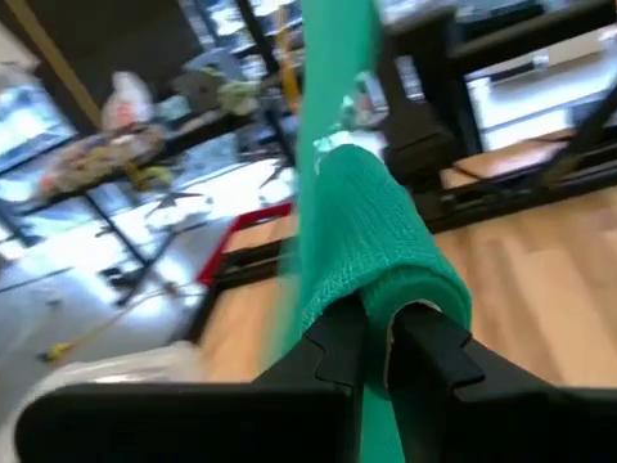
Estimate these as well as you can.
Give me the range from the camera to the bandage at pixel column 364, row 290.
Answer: 93 millimetres from the camera.
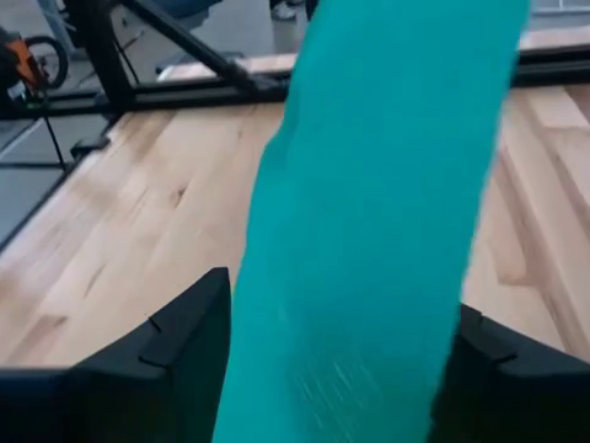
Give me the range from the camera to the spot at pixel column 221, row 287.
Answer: 86 millimetres from the camera.
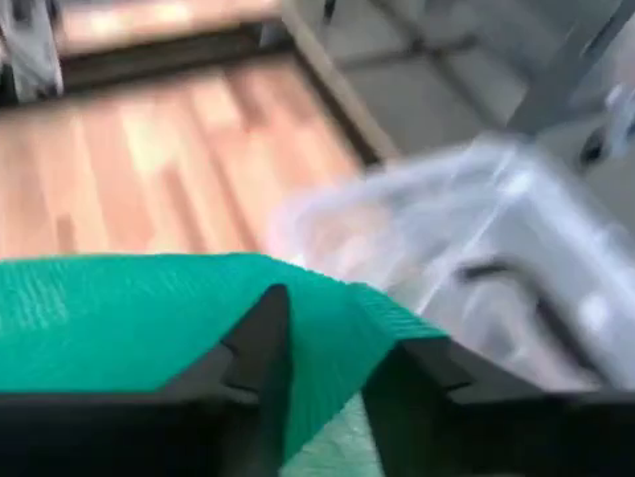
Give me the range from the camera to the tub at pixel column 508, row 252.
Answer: 277 millimetres from the camera.
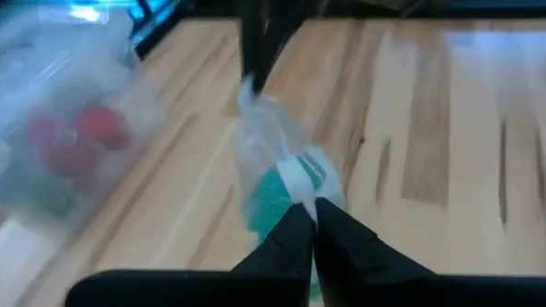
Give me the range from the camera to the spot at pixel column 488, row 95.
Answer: 382 millimetres from the camera.
